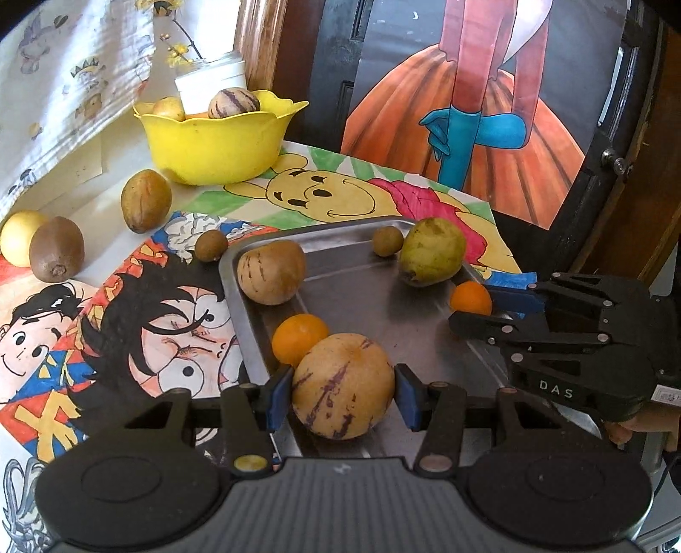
Prompt: Could you estimate how far the metal tray at (383, 297) is from the camera?
A) 11.2 centimeters B) 2.4 centimeters C) 5.2 centimeters D) 24.2 centimeters
Response: D)

Prompt: Could you estimate how far the striped melon at (342, 385) is from the camera?
A) 12.0 centimeters B) 5.8 centimeters
Response: A)

Prompt: Could you estimate how far the spot at (230, 349) is from the camera?
A) 18.5 centimeters B) 9.4 centimeters
Response: A)

